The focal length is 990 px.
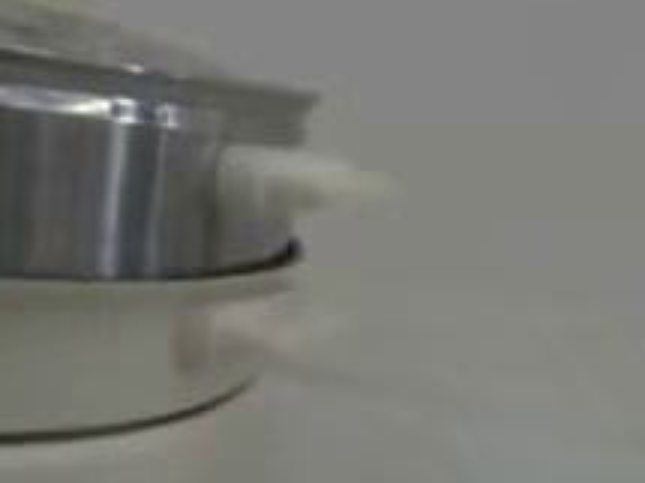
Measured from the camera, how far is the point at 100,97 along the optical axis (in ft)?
1.112

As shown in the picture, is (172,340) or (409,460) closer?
(172,340)

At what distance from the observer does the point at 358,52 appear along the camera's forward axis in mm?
732

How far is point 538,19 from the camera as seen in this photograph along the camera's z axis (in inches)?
27.16

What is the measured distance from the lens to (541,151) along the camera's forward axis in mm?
696

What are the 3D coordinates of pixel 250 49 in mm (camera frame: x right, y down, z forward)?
(-50, -140, 756)

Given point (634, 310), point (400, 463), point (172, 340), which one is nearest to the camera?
point (172, 340)

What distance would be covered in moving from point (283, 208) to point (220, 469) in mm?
123

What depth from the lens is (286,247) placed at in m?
0.425

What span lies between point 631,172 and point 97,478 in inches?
17.77

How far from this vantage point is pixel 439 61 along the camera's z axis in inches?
28.10

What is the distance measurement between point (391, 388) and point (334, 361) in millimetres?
48

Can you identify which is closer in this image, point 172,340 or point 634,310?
point 172,340

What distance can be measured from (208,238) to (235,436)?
0.101 metres

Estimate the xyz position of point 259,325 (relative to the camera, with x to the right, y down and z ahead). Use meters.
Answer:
(-0.023, 0.033, 0.387)

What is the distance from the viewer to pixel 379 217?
2.390ft

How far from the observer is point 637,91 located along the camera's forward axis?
0.673 metres

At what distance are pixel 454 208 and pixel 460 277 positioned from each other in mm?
51

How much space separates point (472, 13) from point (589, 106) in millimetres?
106

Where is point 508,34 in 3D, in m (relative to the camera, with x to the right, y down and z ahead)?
(0.133, -0.146, 0.698)

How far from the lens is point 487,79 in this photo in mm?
705

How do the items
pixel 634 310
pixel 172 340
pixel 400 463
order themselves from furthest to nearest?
pixel 634 310, pixel 400 463, pixel 172 340
